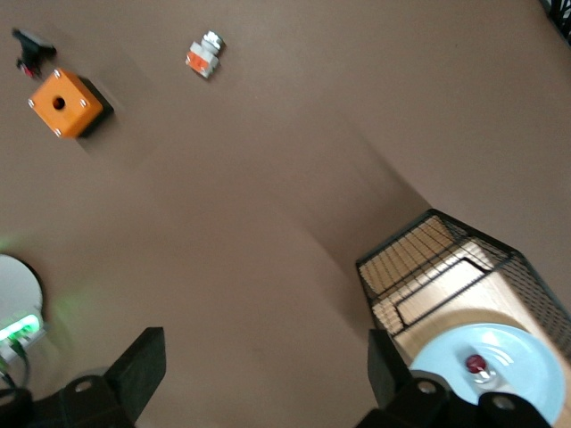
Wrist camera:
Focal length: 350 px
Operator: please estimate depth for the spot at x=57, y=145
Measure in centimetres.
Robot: 60.5
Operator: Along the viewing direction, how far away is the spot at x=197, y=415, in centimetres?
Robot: 67.6
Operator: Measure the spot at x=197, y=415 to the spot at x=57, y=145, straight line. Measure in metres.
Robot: 0.571
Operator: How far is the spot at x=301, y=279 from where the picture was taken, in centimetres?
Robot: 60.3
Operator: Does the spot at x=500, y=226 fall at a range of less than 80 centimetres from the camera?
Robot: Yes
